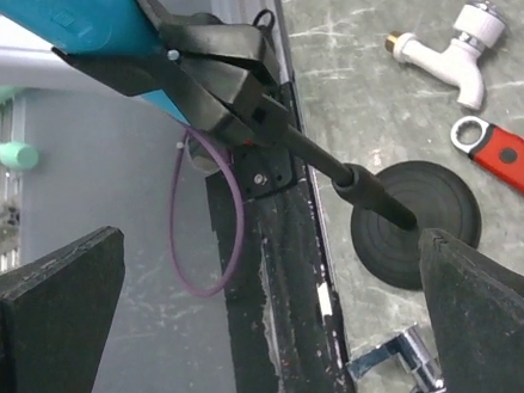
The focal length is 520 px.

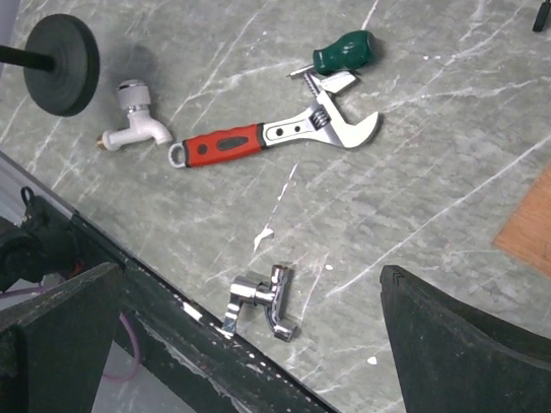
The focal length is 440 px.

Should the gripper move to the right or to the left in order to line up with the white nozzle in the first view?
Right.

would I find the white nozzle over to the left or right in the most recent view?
Left.

